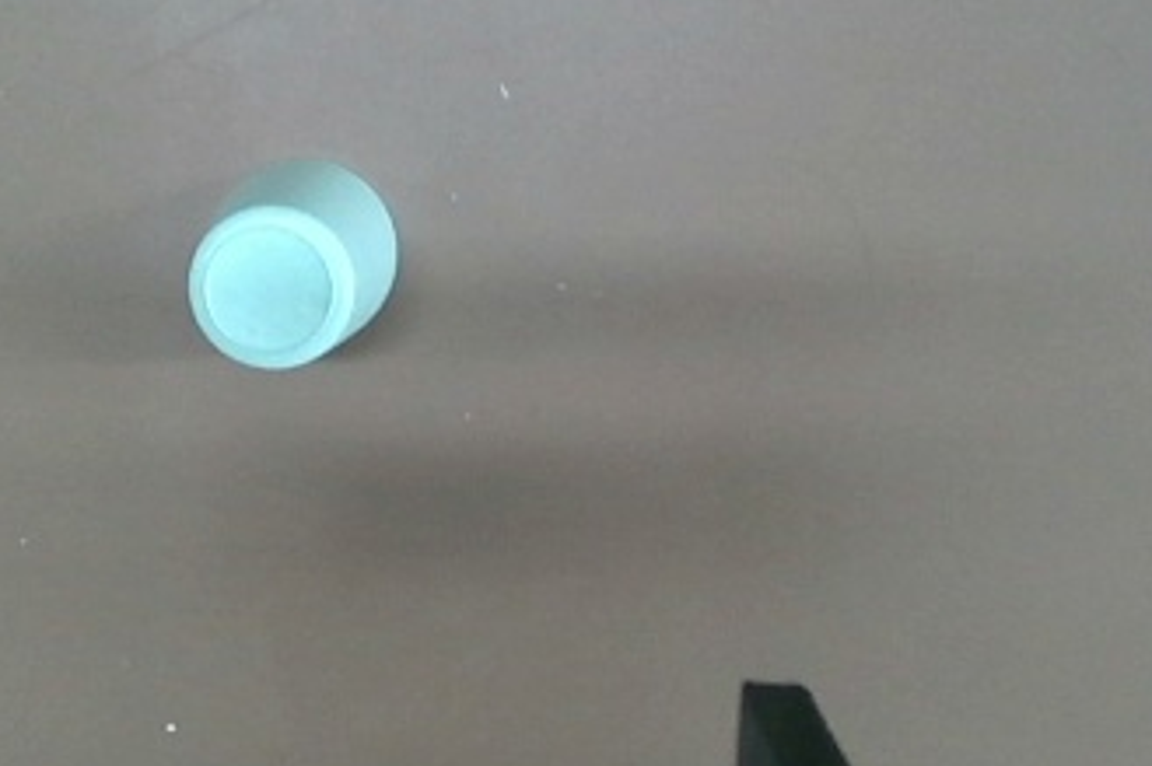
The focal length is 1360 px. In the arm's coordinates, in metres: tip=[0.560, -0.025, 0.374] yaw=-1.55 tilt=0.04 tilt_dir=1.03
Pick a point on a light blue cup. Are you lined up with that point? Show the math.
Light blue cup: pixel (288, 278)
Where the gripper would land: (441, 285)
Error right in the picture ≈ -0.049 m
Error up in the picture ≈ 0.015 m
Picture right, in the arm's axes = (cos(yaw), sin(yaw)) = (cos(-1.55), sin(-1.55)) = (0.021, -1.000)
Picture up, in the arm's axes = (-sin(yaw), cos(yaw)) = (1.000, 0.021)
Move = error right × picture right + error up × picture up = -0.049 × (0.021, -1.000) + 0.015 × (1.000, 0.021) = (0.014, 0.049) m
New position = tip + move = (0.560, -0.025) + (0.014, 0.049) = (0.574, 0.024) m
Distance to move = √(0.014² + 0.049²) = 0.051 m
Lined up (within 0.02 m)? 0.051 ≥ 0.02, so no
